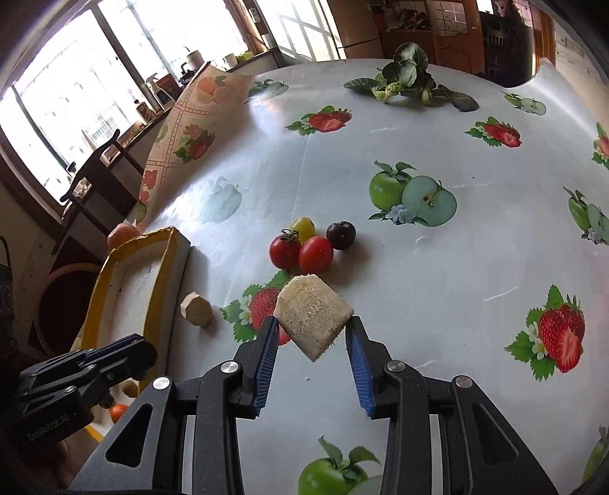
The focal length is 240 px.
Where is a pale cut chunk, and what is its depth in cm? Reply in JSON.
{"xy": [311, 313], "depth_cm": 11.4}
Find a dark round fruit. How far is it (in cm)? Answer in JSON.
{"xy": [341, 234], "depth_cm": 19.9}
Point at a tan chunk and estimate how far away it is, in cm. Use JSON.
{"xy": [195, 308], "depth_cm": 20.5}
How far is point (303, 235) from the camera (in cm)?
21.4
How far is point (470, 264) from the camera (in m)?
0.16
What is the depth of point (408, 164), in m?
0.23
